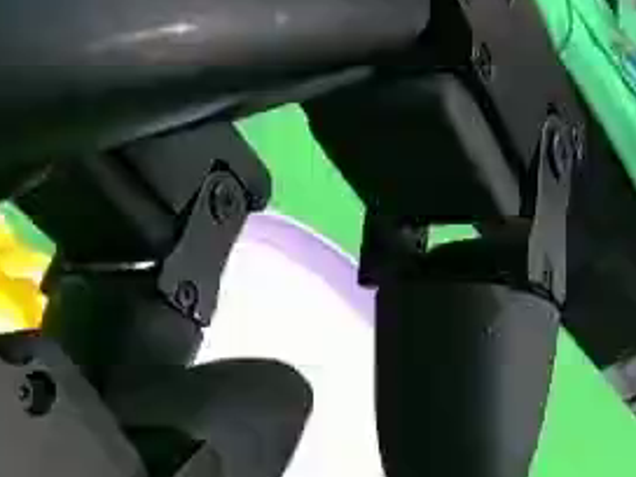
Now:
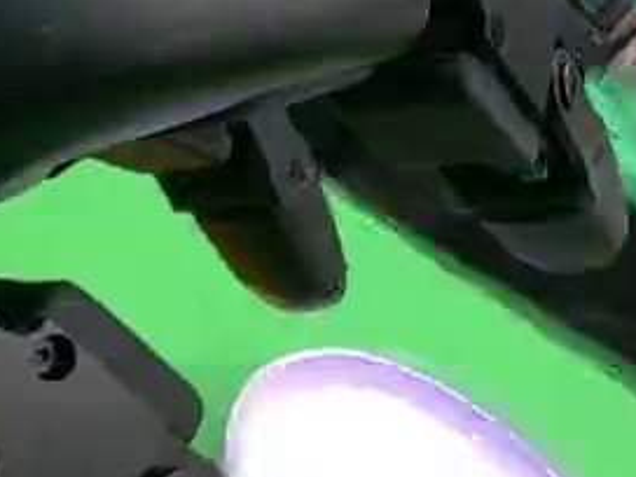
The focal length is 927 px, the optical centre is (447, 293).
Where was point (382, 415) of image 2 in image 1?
[294, 278]
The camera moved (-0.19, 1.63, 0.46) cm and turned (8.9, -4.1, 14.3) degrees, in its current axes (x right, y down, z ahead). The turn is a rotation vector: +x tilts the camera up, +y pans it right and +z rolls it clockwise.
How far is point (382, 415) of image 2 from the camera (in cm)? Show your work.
Match in image 1: (294, 278)
Lens distortion: small
Corrected for the turn = (294, 278) rotated by (-8.9, 4.1, -14.3) degrees = (378, 451)
Parallax in y = 451 − 415 = 36 px
Pixels from centre = 451 − 293 = 158 px
Depth = (focal length × move down − pixels from centre × move ahead) ÷ parallax = (927 × 1.63 − 158 × 0.46) ÷ 36 = (1511.01 − 72.68) ÷ 36 = 1438.33 ÷ 36 = 40.0 cm
